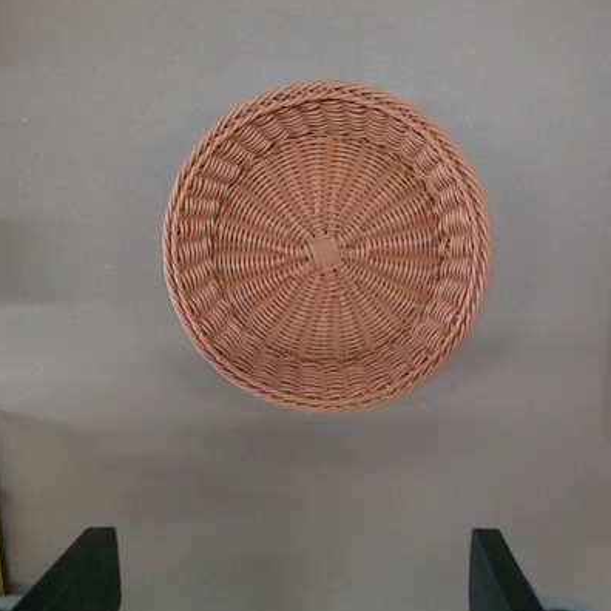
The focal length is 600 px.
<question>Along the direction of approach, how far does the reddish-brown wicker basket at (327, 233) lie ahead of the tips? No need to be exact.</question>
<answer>The reddish-brown wicker basket at (327, 233): 43 cm.</answer>
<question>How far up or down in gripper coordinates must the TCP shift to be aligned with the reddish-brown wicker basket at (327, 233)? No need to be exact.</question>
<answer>The gripper should go 9 cm up.</answer>
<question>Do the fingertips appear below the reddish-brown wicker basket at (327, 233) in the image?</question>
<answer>Yes.</answer>
